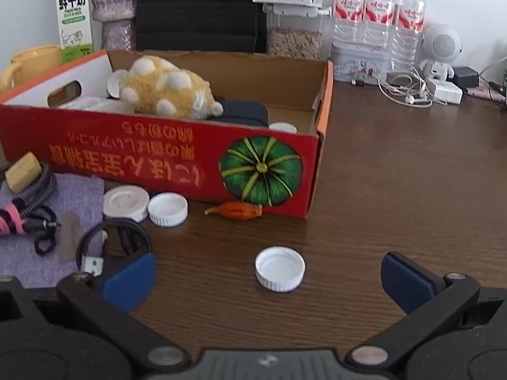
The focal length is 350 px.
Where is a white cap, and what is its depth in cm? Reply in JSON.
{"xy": [280, 267], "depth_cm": 20.8}
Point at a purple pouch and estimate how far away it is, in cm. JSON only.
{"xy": [10, 255], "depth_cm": 17.9}
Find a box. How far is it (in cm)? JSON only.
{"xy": [158, 154], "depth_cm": 25.1}
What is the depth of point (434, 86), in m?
0.542
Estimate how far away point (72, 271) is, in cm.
17.7
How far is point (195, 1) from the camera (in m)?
0.589
